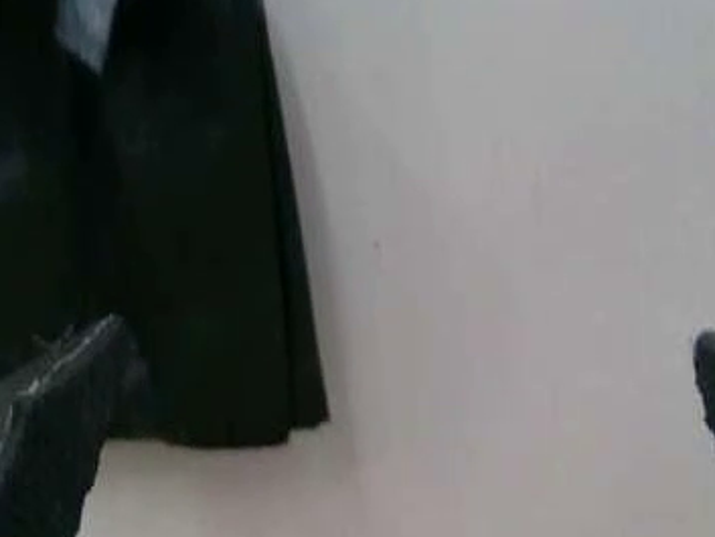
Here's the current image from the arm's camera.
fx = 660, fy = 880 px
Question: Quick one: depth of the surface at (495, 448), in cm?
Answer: 55.5

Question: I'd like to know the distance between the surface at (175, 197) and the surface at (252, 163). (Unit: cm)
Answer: 6.0

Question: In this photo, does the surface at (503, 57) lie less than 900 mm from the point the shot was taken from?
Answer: yes

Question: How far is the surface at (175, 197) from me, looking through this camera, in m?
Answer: 0.461

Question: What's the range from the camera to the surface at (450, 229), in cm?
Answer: 52.2

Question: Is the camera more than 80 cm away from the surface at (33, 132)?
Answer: no

